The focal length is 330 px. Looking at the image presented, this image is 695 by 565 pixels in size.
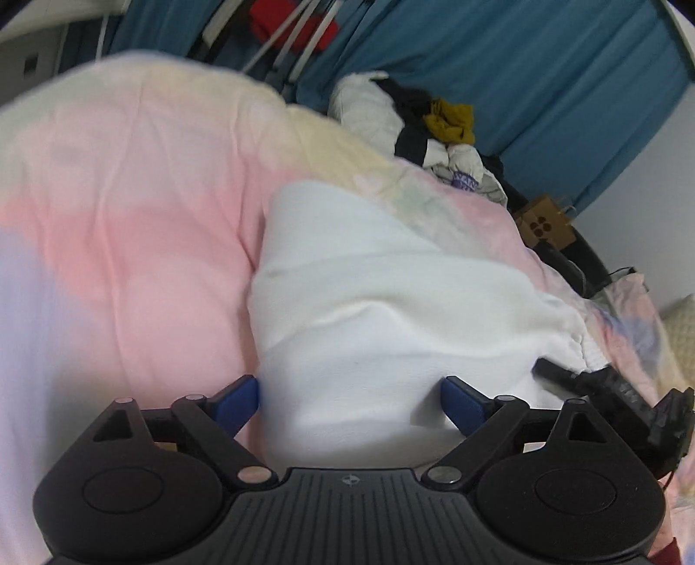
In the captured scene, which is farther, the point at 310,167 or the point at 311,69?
the point at 311,69

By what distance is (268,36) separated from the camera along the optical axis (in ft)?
3.328

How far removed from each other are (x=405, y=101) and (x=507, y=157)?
787mm

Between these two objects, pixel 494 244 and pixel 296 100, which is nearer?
pixel 494 244

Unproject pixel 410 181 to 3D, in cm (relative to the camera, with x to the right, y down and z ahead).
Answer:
(10.3, -21.5, 53.9)

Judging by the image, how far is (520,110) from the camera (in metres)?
1.342

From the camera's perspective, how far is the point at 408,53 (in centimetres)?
115.9

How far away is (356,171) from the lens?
1.535ft

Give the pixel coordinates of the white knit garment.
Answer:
[391,313]

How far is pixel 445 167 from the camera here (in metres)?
1.101

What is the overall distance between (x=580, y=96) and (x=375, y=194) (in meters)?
1.757

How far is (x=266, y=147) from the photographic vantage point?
367 mm

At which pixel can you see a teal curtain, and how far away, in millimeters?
(543,87), 1216 millimeters

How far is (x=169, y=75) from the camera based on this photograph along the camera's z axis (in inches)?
12.91

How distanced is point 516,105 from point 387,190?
145.9 cm

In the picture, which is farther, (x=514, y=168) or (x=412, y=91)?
(x=514, y=168)

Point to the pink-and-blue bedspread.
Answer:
(130, 217)

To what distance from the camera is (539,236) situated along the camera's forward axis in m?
1.601

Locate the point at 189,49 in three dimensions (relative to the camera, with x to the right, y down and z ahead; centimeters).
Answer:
(-74.1, -116.7, 101.4)

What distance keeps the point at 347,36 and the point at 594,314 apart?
4.960ft
